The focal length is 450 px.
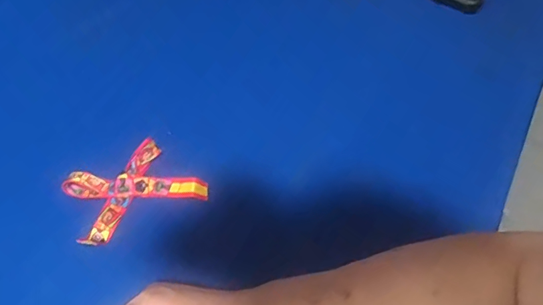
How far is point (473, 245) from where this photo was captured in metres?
0.360

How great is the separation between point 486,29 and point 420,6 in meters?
0.103

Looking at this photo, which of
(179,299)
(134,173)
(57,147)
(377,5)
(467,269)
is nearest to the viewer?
(179,299)

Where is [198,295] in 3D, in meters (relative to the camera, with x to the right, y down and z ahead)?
(-0.051, 0.100, 0.313)

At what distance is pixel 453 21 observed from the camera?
2.225 ft

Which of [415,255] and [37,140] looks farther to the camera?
[37,140]

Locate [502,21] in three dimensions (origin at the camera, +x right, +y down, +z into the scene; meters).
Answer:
(0.347, -0.197, 0.671)

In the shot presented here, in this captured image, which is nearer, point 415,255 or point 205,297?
point 205,297

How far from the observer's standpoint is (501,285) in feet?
1.087

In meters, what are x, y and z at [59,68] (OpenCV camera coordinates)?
(-0.374, -0.148, 0.789)

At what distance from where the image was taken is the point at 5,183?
749mm

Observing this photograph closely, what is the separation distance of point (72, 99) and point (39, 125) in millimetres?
72

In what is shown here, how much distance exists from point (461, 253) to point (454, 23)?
1.470 ft

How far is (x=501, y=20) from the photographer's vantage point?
26.40 inches

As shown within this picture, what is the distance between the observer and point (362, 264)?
35.3cm

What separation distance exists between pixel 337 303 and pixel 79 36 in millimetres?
680

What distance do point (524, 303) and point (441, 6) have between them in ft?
1.556

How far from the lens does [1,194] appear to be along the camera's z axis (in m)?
0.738

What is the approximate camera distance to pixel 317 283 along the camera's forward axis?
1.122ft

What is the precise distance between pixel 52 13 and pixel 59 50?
0.063 m

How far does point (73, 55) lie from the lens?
794 millimetres

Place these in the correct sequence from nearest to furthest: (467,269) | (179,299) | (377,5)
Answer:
(179,299) → (467,269) → (377,5)
